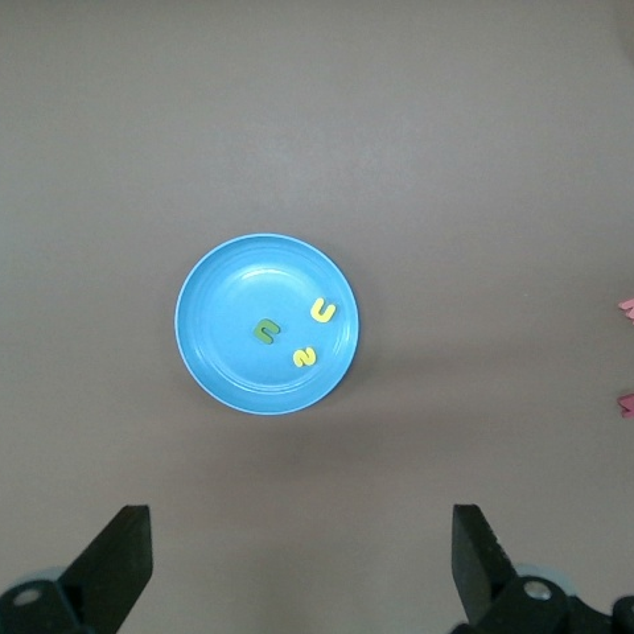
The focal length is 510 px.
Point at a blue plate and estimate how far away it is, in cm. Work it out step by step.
Location: (254, 344)
Opposite edges: (176, 324), (358, 324)
Size in pixels = 358 - 176 = 182 px
Physical size ≈ 19.6 cm
Depth = focal length × physical size / size in pixels = 510 × 19.6 / 182 = 54.9 cm
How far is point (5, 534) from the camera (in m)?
0.611
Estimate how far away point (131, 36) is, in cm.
53.3
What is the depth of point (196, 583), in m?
0.619
